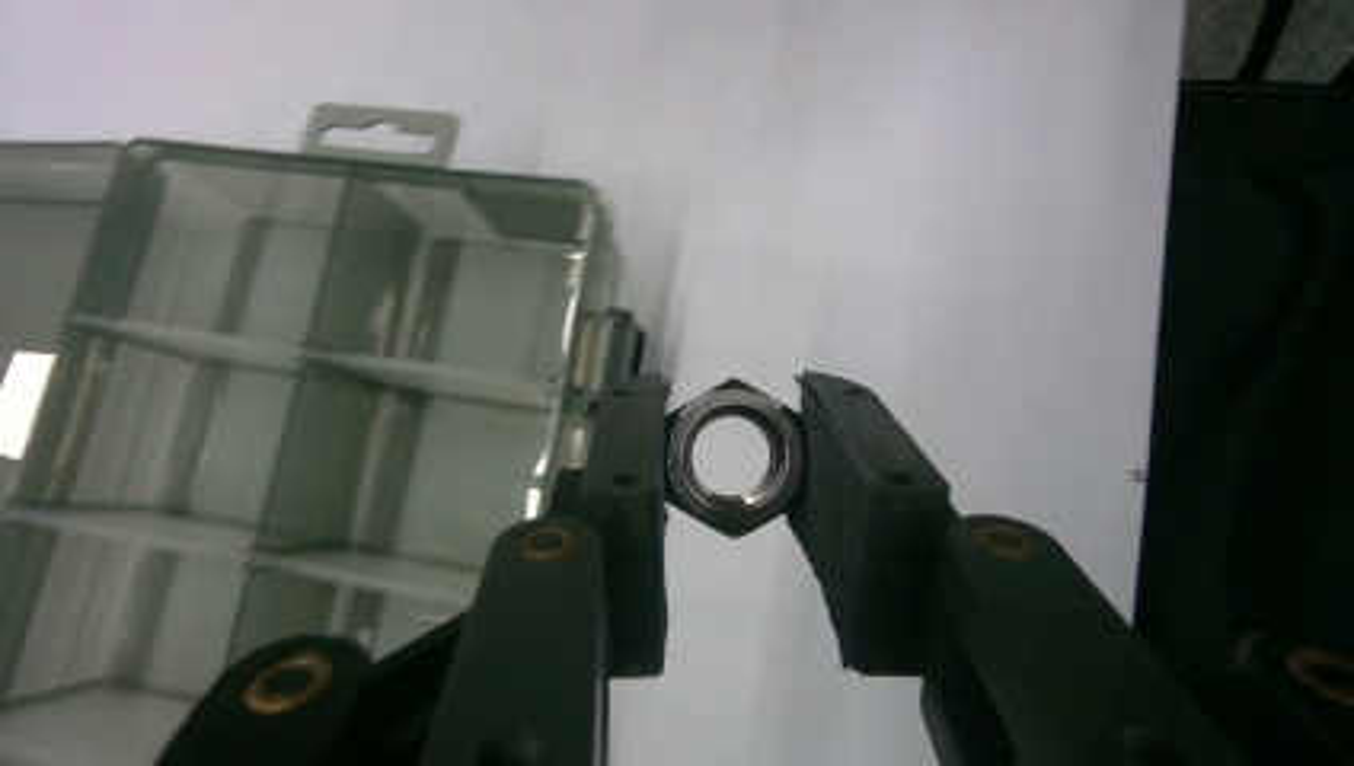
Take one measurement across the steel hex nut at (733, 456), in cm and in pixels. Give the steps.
Physical span ≈ 2.0 cm
Endpoints: (730, 381), (737, 534)
Span in the image = √((737 − 730)² + (534 − 381)²) = 153 px
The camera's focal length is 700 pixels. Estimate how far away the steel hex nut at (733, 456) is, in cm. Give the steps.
Depth = focal length × physical span / span in the image = 700 × 2.0 / 153 = 9.2 cm
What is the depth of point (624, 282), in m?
0.202
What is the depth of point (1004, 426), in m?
0.182
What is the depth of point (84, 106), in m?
0.237
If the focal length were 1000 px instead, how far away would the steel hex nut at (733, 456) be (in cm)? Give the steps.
Depth = focal length × physical span / span in the image = 1000 × 2.0 / 153 = 13.1 cm
